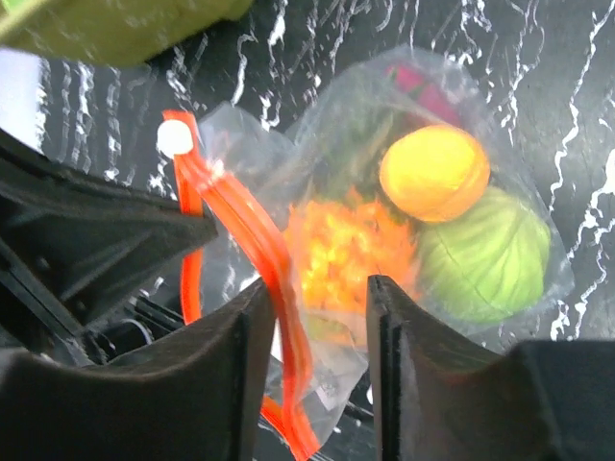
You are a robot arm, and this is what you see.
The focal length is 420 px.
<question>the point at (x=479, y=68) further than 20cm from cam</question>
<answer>yes</answer>
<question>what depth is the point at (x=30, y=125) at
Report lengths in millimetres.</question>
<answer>The depth of the point at (x=30, y=125) is 639mm.</answer>
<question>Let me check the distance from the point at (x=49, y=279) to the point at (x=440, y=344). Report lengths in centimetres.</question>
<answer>The actual distance between the point at (x=49, y=279) and the point at (x=440, y=344) is close to 16.8cm.</answer>
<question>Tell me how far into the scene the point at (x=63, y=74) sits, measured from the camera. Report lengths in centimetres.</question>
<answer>Relative to the camera, the point at (x=63, y=74) sits at a depth of 58.9cm.</answer>
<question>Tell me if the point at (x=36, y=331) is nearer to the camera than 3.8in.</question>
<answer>no</answer>
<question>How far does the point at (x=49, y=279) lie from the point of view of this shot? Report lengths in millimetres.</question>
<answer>Seen from the camera, the point at (x=49, y=279) lies at a depth of 183mm.</answer>
